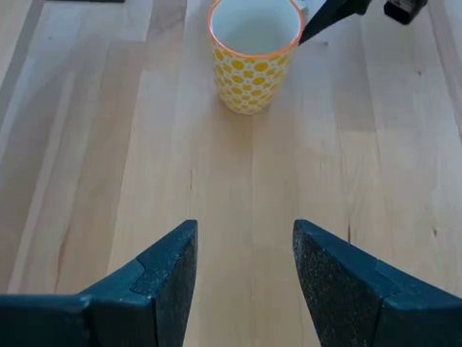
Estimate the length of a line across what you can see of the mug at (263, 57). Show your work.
Actual size: about 7.1 cm
Opposite edges: (214, 57), (291, 57)
Size in pixels = 291 - 214 = 77 px
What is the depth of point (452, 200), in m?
0.33
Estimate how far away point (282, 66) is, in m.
0.29
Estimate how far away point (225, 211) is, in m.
0.33
